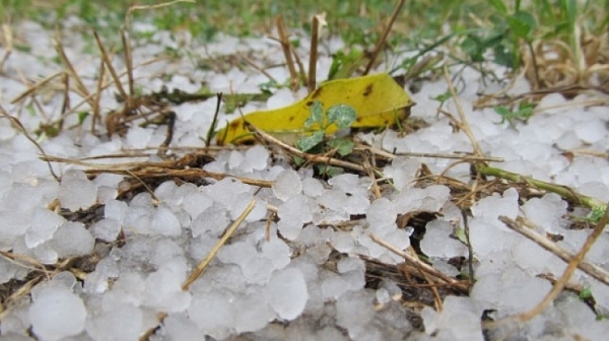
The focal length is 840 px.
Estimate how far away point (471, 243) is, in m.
0.24
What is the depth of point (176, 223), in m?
0.25
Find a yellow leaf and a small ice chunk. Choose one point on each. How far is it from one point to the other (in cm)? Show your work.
Yellow leaf: at (331, 93), depth: about 30.1 cm
Small ice chunk: at (287, 292), depth: about 22.5 cm
Gap across the image: about 6.2 cm
Depth gap = 30.1 - 22.5 = 7.6 cm
Straight-line distance = sqrt(gap across the image^2 + depth gap^2) = sqrt(6.2^2 + 7.6^2) = 9.8 cm
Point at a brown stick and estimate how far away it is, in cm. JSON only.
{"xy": [287, 53], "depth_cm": 33.5}
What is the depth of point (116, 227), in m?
0.25
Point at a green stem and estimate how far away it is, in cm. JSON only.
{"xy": [543, 186], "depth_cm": 27.0}
